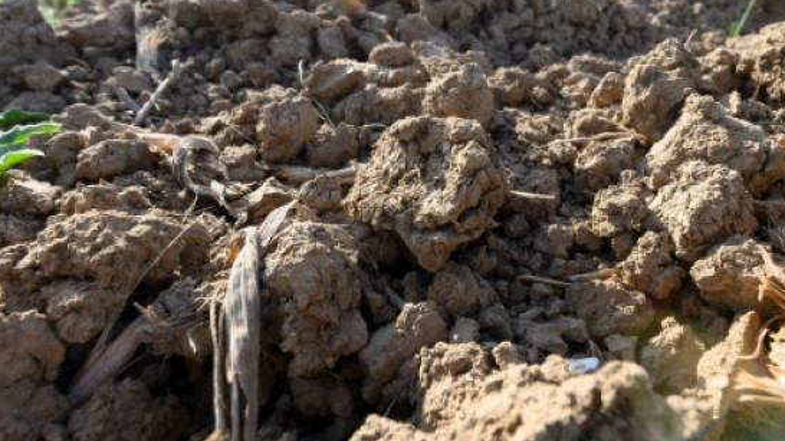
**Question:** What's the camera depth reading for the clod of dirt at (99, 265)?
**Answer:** 38.0cm.

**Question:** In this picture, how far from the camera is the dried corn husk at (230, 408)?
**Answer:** 34.7cm.

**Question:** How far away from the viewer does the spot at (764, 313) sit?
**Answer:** 37.7cm.

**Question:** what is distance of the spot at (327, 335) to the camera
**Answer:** 37.1cm.

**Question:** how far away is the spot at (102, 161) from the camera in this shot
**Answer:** 47.3cm.

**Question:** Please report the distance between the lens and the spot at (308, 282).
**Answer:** 36.8cm.

